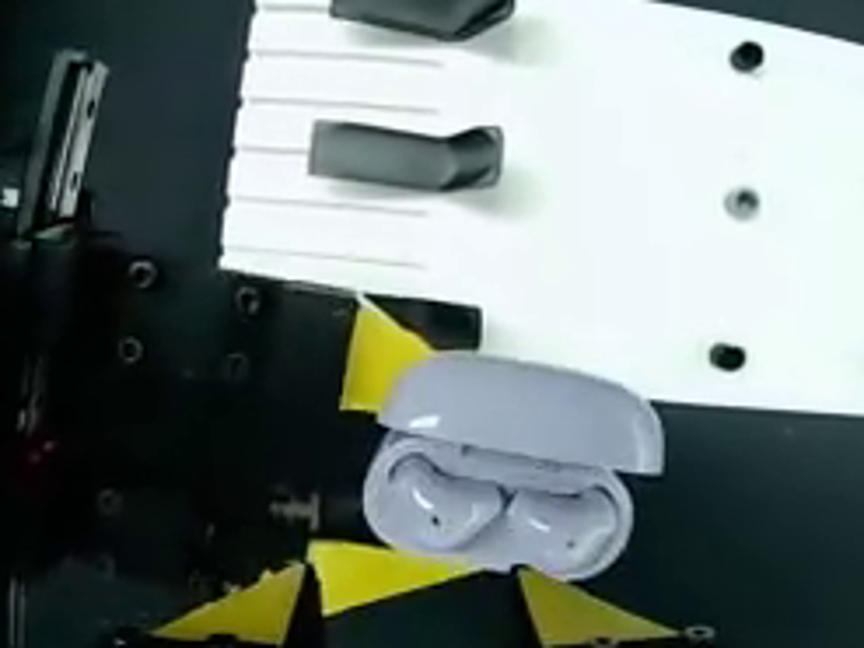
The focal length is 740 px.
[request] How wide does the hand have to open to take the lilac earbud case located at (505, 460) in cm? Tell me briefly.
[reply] 4.6 cm, roughly.
